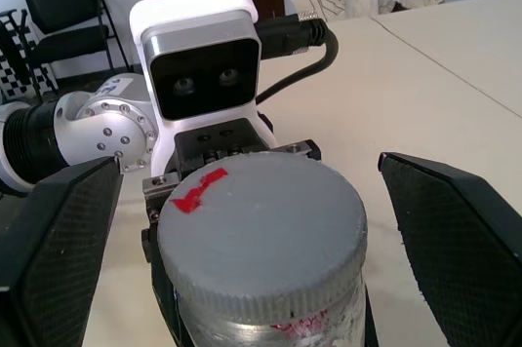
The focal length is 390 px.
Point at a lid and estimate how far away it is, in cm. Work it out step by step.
Position in the image: (262, 230)
Edge pixels: (158, 238), (366, 238)
Apparent span = 366 - 158 = 208 px
Real span ≈ 4.5 cm
Depth = focal length × real span / apparent span = 390 × 4.5 / 208 = 8.4 cm
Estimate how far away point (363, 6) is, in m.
1.351
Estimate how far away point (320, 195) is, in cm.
9.0
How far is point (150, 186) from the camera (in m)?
0.156
